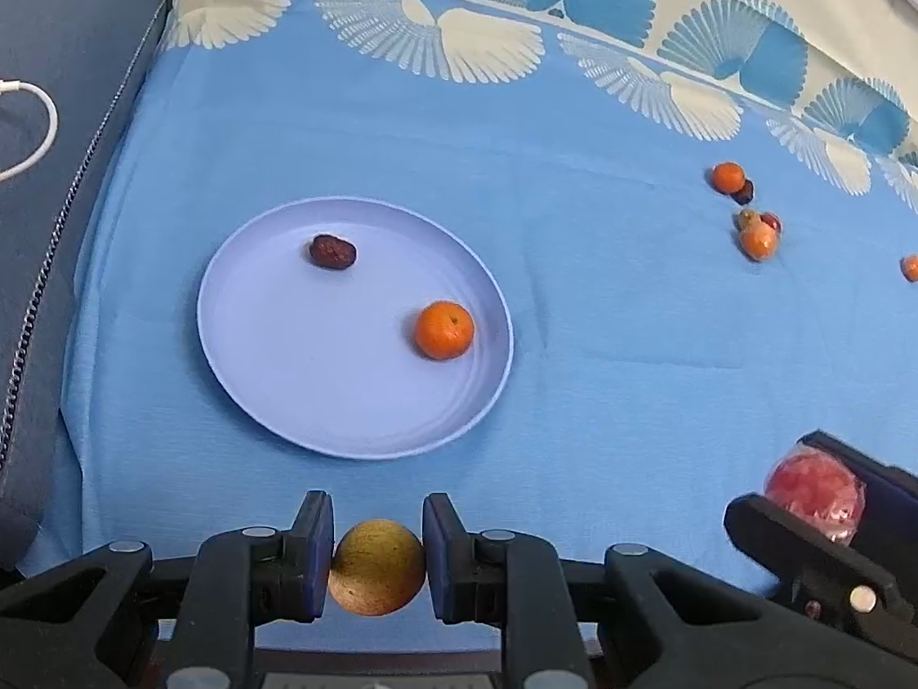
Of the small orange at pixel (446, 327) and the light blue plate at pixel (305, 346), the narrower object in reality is the small orange.
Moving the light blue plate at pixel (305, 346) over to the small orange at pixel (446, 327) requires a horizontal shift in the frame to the right.
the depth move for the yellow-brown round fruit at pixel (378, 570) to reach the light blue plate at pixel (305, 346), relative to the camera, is farther
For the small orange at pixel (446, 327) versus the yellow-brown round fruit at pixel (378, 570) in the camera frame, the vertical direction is up.
